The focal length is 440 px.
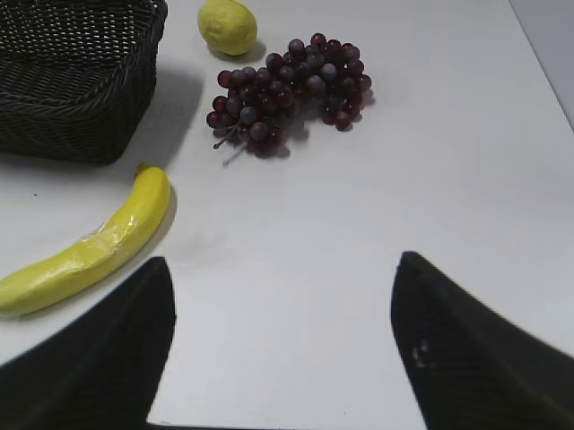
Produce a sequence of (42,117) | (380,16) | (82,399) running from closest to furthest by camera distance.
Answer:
(82,399) < (42,117) < (380,16)

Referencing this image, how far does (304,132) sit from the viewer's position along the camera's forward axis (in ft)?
1.576

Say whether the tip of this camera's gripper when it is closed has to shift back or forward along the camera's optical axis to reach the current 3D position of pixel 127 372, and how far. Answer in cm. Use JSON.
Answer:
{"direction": "back", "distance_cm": 3.4}

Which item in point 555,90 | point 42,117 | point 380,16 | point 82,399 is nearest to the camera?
point 82,399

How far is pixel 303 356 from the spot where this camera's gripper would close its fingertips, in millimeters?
234

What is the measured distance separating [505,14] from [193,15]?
43.8 centimetres

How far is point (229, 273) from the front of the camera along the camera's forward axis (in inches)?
14.91

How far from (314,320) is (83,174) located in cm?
27.8

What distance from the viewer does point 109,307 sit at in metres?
0.089

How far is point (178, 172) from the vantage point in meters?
0.451

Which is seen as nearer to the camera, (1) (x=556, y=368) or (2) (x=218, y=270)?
(1) (x=556, y=368)

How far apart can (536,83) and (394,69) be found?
0.535 ft

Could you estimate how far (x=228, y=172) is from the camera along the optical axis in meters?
0.448

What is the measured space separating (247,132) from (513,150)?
270 mm

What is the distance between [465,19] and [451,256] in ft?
1.282

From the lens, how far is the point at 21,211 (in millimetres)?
427

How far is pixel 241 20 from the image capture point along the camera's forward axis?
534 mm

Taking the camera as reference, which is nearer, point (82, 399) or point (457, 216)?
point (82, 399)

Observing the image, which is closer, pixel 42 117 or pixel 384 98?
pixel 42 117

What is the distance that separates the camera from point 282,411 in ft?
1.025

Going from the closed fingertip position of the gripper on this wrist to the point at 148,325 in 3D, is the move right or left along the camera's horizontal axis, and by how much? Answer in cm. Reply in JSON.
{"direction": "left", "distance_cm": 3.0}

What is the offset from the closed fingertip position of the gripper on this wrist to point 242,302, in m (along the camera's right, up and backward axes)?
(-0.037, -0.060, -0.242)

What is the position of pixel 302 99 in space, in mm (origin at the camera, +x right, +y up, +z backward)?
(15, 110, -488)

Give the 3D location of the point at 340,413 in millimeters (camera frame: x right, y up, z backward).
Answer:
(36, -150, -310)

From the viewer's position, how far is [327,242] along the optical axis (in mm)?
392

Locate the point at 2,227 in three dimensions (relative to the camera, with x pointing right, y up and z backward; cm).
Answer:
(-27.0, -2.8, -41.8)

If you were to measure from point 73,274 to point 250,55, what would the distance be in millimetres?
359
